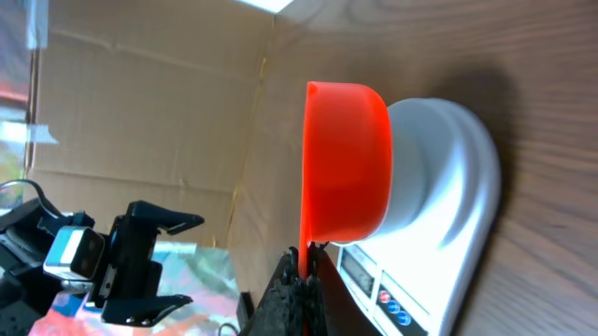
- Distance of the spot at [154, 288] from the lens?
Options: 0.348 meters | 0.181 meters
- 0.348 meters
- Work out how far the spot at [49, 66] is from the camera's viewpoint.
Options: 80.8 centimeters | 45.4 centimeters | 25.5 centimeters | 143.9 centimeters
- 80.8 centimeters
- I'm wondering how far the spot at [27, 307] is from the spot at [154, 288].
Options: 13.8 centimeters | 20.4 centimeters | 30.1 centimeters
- 13.8 centimeters
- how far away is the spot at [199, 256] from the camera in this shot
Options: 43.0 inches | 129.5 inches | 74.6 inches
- 43.0 inches
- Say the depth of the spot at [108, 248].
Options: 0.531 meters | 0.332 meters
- 0.332 meters
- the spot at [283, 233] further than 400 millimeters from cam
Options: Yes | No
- Yes
